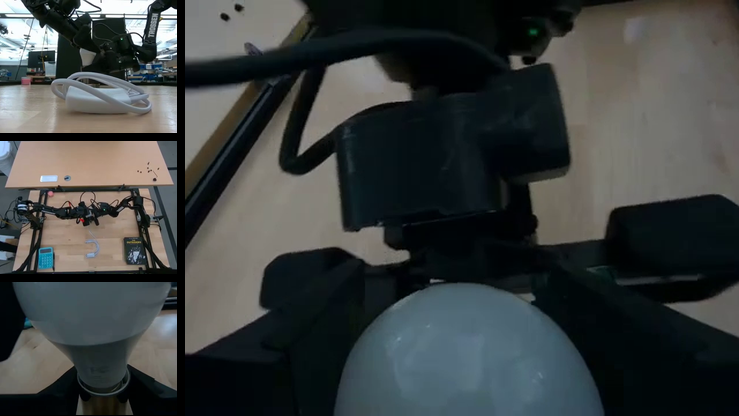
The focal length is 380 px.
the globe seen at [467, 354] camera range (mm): 70
